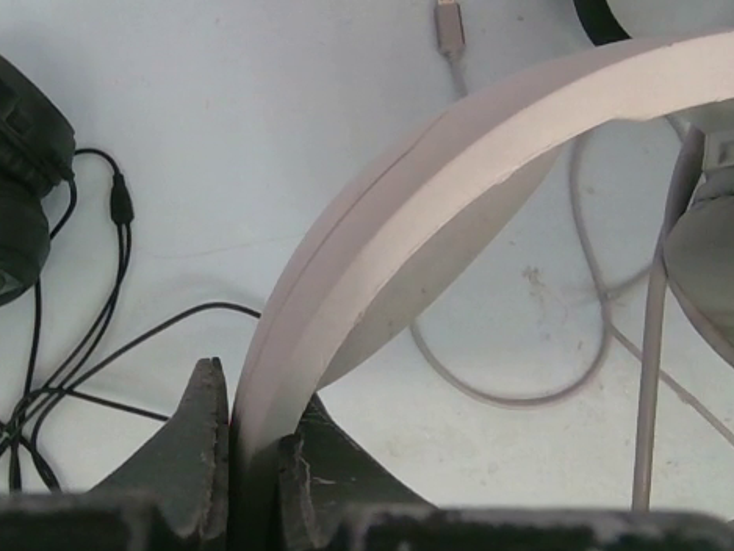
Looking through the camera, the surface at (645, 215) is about 46.5 cm away.
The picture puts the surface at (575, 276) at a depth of 45.1 cm.
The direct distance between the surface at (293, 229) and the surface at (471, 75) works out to 16.5 cm.
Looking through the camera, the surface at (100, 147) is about 45.5 cm away.
